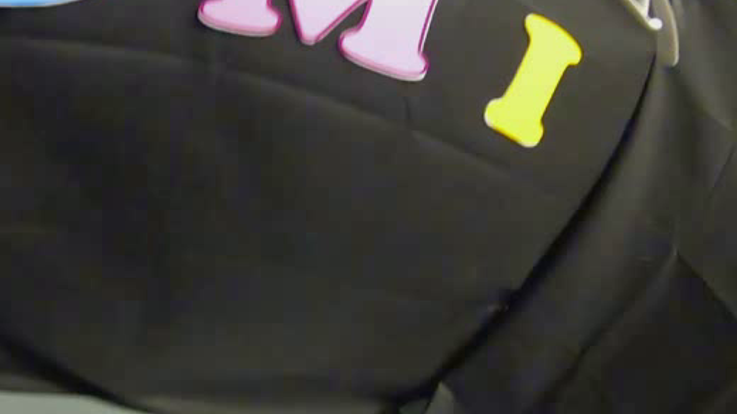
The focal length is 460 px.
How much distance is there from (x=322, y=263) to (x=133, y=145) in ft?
1.298

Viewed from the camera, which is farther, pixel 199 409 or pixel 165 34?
pixel 199 409

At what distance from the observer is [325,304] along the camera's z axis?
0.850m

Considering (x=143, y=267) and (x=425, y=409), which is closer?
(x=143, y=267)

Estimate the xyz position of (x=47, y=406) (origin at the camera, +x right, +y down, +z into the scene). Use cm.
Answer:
(-71.7, 50.3, 74.3)

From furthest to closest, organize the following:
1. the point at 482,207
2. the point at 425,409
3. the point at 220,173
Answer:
the point at 425,409
the point at 482,207
the point at 220,173

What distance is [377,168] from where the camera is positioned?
739 millimetres

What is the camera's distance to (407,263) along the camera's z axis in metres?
0.852

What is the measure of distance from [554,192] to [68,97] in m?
0.837

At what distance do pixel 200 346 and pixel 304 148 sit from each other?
485mm

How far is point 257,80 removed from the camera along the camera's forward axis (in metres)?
0.614

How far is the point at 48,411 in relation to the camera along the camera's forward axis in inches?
28.85

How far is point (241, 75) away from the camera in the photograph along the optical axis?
1.977 ft

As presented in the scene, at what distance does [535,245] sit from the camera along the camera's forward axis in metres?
0.903

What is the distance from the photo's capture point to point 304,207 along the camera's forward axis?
0.741 metres

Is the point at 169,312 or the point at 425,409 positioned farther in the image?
the point at 425,409

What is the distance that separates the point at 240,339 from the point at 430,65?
2.191 ft

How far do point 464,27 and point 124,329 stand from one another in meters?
0.852

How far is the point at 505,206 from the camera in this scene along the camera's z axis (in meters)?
0.848

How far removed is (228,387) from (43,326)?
43.2 centimetres

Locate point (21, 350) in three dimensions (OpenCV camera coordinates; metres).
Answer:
(-0.688, 0.308, 0.668)

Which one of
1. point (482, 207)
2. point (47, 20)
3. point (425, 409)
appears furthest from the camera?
point (425, 409)

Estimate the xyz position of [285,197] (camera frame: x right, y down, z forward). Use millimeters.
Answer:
(-131, -17, 722)
